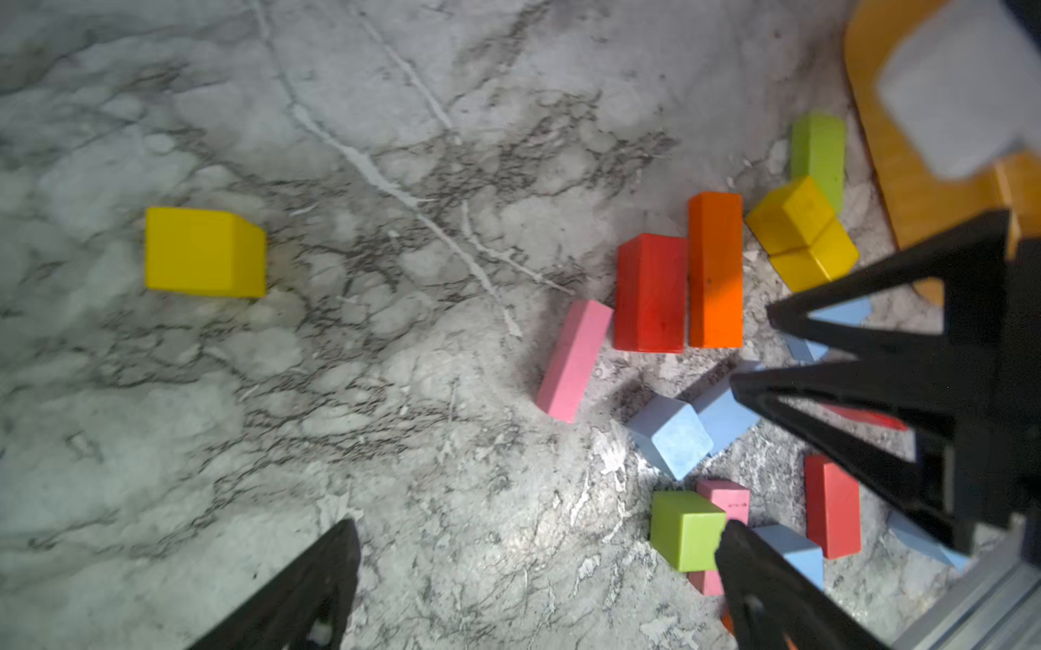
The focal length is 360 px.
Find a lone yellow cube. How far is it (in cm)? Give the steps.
Position in the image: (204, 253)
Endpoints: (204, 295), (208, 210)
Size in the image = sqrt((208 - 204)^2 + (295 - 210)^2) = 85 px
Actual size: about 3.1 cm
Depth = focal length * actual size / size in the image = 360 * 3.1 / 85 = 13.1 cm
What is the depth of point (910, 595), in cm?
27.4
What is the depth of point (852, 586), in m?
0.26
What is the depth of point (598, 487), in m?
0.21
